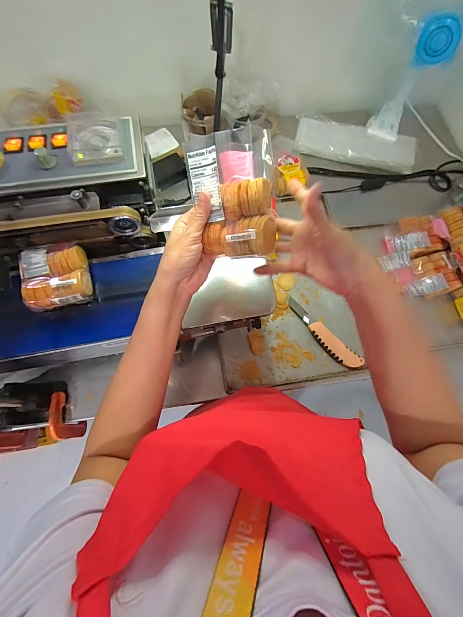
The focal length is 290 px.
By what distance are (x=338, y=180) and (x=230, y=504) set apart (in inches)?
30.63

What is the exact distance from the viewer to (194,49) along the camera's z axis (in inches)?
28.75

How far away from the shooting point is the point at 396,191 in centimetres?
82.7

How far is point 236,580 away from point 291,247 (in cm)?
30.2

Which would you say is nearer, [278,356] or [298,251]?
[298,251]

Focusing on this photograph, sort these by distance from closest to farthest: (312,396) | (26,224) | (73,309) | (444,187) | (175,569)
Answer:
(175,569)
(26,224)
(73,309)
(444,187)
(312,396)

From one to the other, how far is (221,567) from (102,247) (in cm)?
46.1

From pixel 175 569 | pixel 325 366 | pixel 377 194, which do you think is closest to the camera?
pixel 175 569

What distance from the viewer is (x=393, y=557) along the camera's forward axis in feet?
0.55

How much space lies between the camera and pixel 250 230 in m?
0.32

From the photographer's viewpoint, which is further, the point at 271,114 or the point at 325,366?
the point at 271,114

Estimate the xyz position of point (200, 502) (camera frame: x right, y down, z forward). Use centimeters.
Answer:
(-2.2, 13.9, 21.0)

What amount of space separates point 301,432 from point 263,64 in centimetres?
84.7

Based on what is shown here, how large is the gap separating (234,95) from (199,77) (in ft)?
0.55

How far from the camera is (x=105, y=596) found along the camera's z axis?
5.90 inches

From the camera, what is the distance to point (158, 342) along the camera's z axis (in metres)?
0.34

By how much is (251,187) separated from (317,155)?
58.3 centimetres

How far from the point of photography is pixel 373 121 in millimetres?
798

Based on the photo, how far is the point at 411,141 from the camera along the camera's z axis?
2.533 ft

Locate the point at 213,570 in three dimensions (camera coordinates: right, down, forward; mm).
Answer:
(-11, 153, 171)

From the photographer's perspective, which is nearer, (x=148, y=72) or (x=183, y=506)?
(x=183, y=506)

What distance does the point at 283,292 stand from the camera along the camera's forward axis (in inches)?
25.84

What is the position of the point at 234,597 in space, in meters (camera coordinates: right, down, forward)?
(0.002, 0.155, 0.157)
